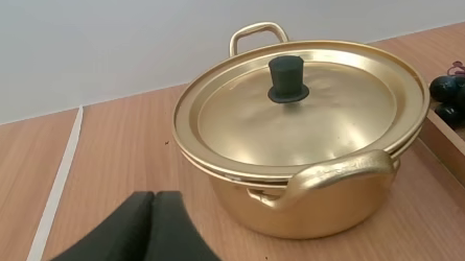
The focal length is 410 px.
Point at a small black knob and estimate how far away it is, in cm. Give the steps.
Position in the image: (287, 89)
Opposite edges: (288, 55), (288, 101)
Size in pixels = 101 - 55 = 46 px
Actual size: about 3.1 cm
Distance = focal length * actual size / size in pixels = 410 * 3.1 / 46 = 27.6 cm
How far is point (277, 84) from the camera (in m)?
0.277
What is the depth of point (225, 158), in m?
0.246
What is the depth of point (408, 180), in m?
0.305
